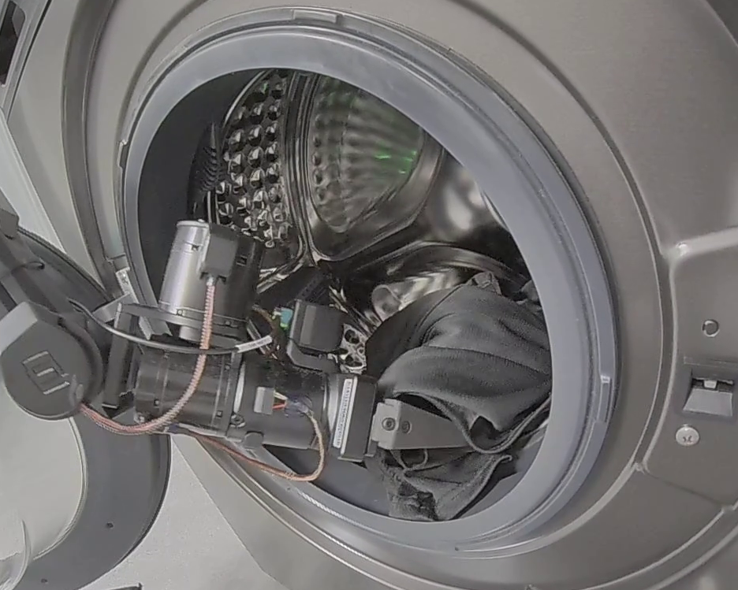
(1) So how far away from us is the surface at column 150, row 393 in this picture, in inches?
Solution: Approximately 7.6 inches.
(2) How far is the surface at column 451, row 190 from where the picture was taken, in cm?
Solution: Approximately 43.4 centimetres.
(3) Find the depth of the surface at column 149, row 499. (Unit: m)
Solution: Approximately 0.337 metres.
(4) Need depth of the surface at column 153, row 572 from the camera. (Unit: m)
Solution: Approximately 0.596 metres.
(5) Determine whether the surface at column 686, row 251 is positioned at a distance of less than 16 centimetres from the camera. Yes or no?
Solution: Yes.
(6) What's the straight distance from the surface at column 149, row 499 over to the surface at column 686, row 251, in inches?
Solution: Approximately 17.5 inches.
